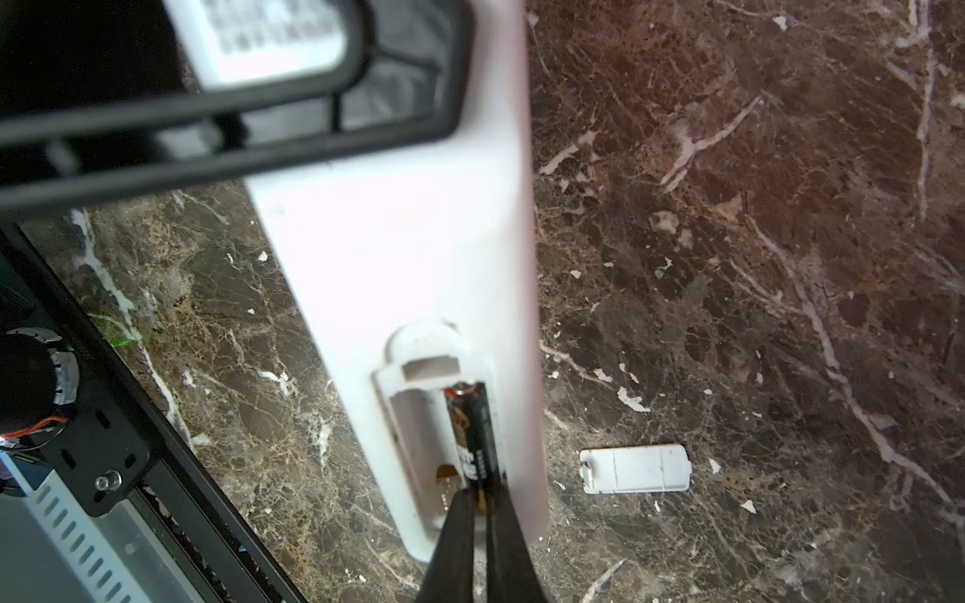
(1) What vertical jog, in the gripper's own frame, puts the fingertips in line with the slim black cylindrical battery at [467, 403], in centimetres? Use signs: + is up.
Solution: 3.7
(2) How far is the fingertip position from the short white rectangular plastic cover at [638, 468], in centimetres?
Solution: 15.0
(3) Where along the depth axis is the slim black cylindrical battery, counting from the camera, in centimetres?
Solution: 7.5
